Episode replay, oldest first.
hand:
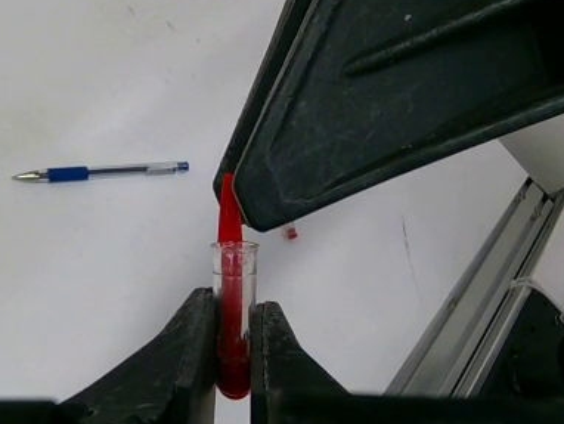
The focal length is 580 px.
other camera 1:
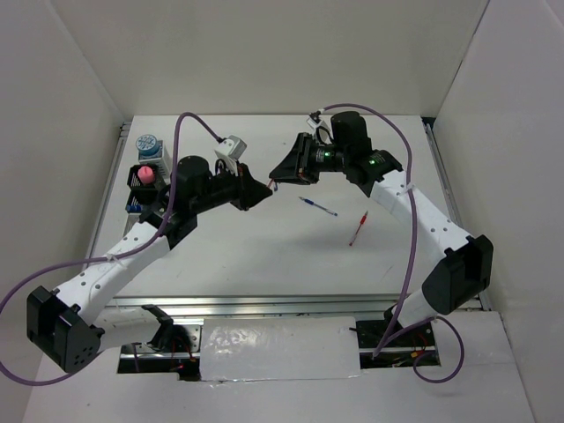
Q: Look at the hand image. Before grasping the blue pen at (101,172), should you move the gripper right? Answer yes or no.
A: No.
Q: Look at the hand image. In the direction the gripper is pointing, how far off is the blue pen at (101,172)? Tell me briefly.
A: Around 24.5 cm to go.
